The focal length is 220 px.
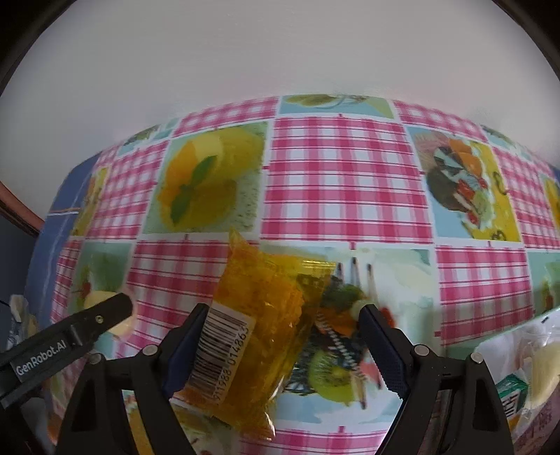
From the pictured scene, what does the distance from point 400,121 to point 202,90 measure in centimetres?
21.8

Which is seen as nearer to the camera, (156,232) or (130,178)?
(156,232)

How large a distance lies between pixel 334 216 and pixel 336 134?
0.257 feet

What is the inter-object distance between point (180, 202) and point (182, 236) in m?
0.034

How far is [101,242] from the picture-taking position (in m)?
0.176

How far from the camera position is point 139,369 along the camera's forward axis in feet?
0.179

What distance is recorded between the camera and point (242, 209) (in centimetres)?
15.3

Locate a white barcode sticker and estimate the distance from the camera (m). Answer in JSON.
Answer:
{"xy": [219, 344], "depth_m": 0.089}

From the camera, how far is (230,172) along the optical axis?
16.6 cm

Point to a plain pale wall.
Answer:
(280, 52)

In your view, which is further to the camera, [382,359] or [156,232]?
[156,232]

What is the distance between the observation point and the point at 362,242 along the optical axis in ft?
0.432

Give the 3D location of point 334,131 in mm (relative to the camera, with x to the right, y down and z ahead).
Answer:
(43, -99, 163)

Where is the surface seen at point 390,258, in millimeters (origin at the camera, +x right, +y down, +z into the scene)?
(67, 8, 125)

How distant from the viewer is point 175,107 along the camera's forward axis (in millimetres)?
208

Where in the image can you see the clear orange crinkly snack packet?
[265, 315]

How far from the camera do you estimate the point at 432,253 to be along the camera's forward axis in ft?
0.395

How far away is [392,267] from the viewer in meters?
0.123

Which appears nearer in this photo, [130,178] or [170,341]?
[170,341]

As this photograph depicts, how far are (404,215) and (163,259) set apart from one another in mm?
182
